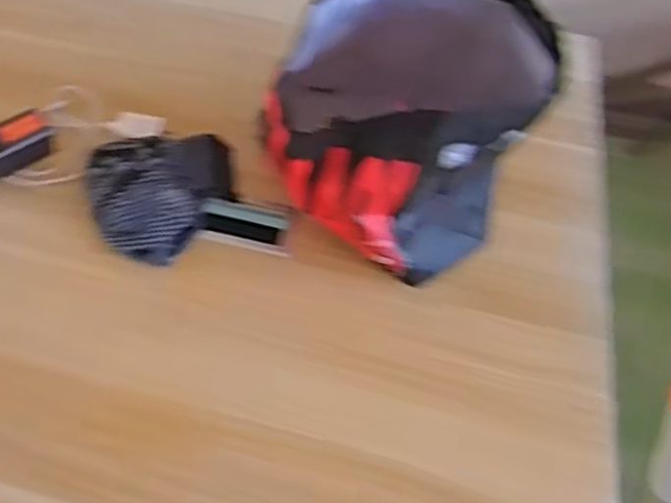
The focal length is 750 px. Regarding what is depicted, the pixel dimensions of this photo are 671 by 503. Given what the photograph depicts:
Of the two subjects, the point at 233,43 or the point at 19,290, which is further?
the point at 233,43

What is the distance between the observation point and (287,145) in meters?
0.875

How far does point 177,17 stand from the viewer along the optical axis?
104.6 cm

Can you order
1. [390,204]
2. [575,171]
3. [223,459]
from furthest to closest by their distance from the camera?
[575,171] → [223,459] → [390,204]

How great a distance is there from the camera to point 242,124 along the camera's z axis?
3.400 ft

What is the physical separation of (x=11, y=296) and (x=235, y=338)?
30.1 centimetres

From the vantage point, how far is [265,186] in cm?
104.2

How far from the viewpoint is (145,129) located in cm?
100.4

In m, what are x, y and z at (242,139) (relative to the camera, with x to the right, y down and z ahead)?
(-0.132, -0.156, 1.037)

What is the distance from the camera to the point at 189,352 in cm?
99.1

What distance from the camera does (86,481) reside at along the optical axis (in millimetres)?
928

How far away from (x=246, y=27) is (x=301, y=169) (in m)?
0.264

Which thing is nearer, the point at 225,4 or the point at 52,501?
the point at 52,501

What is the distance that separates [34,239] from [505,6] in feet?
2.142

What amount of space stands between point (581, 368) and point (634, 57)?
1.398 metres

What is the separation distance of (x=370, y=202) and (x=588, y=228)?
1.083ft

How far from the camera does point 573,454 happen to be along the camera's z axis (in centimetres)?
87.3

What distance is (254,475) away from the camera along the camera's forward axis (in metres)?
0.983

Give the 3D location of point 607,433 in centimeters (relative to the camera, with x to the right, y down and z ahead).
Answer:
(27.7, 19.2, 88.2)

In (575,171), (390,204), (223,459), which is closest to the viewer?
(390,204)

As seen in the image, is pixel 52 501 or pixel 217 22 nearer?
pixel 52 501

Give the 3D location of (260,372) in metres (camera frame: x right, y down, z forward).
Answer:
(-0.103, 0.161, 1.004)

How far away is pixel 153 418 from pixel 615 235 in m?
1.947
